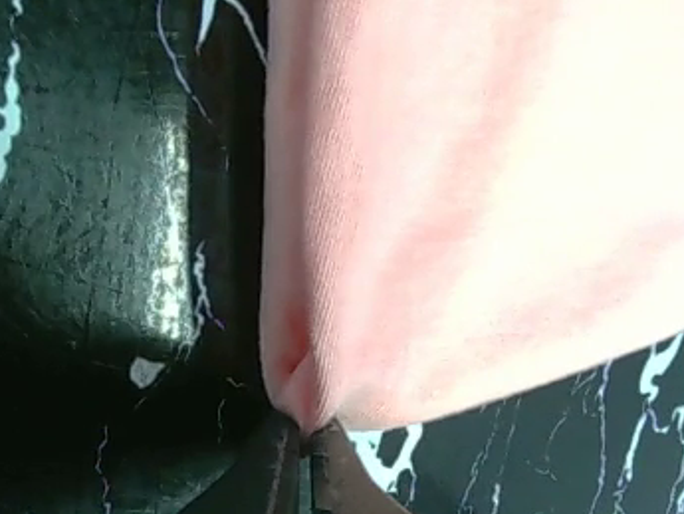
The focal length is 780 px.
the spot at (x=562, y=441) range from camera: 22.8 cm
the spot at (x=155, y=22) camera depth: 11.6 cm
line length the spot at (x=609, y=86) to the spot at (x=562, y=441): 10.6 cm
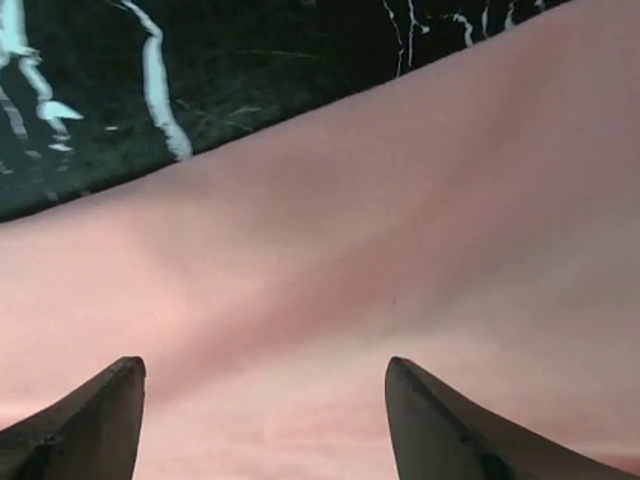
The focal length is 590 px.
the spot at (x=252, y=62) range from camera: 15.5 cm
the spot at (x=477, y=370) camera depth: 17.1 cm
line length the spot at (x=104, y=341) to the spot at (x=252, y=62): 11.2 cm
